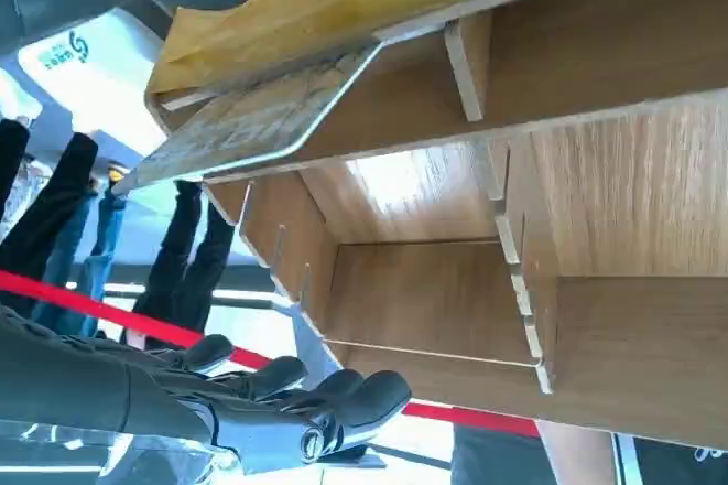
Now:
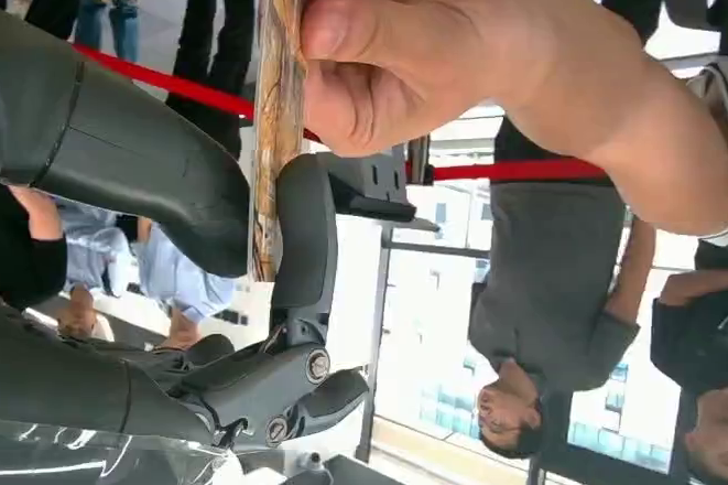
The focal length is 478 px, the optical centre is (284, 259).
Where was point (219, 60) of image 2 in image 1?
[196, 267]
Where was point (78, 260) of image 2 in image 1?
hidden
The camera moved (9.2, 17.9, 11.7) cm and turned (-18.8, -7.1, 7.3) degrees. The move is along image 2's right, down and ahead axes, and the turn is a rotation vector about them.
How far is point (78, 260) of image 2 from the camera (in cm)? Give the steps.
In image 1: hidden, so can't triangulate
Depth by eye: about 223.6 cm
